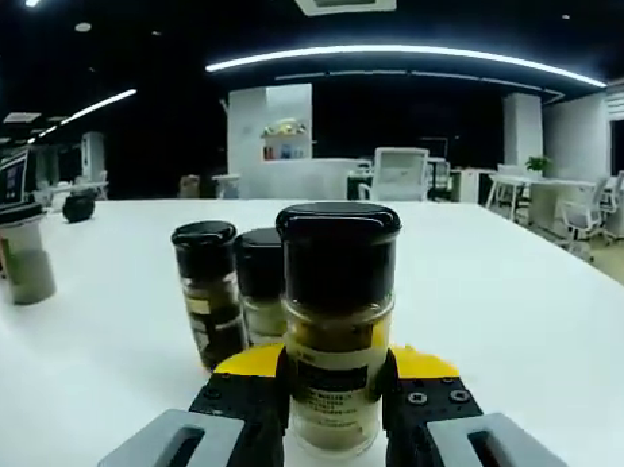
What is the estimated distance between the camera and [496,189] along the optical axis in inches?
134.13

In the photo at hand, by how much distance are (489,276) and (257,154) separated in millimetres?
5098

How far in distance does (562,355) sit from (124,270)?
54.4 centimetres

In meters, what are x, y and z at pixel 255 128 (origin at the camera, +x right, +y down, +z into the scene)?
(-1.055, -1.904, 4.935)

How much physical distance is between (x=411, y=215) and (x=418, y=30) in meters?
3.09

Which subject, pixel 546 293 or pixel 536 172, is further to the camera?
pixel 536 172

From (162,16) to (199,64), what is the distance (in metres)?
1.45

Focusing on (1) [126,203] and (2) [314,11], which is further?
(2) [314,11]

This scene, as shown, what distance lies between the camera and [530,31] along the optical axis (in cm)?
191.3

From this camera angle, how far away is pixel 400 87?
4.46 m

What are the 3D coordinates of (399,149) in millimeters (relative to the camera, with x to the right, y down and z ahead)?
(663, -645, 2047)

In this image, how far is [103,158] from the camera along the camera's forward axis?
15.536ft

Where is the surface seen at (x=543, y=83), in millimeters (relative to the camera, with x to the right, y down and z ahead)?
(4143, -2673, 3325)

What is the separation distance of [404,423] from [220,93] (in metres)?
5.68

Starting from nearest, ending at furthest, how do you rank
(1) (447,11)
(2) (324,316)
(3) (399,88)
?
(2) (324,316) → (1) (447,11) → (3) (399,88)

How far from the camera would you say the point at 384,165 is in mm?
2096

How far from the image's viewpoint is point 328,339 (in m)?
0.08

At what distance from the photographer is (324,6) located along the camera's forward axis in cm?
204.2

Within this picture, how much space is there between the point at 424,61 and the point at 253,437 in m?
4.93

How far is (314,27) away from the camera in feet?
8.77

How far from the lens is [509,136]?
446.6cm

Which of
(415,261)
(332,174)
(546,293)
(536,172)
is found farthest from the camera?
(536,172)

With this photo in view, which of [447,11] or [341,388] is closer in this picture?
[341,388]
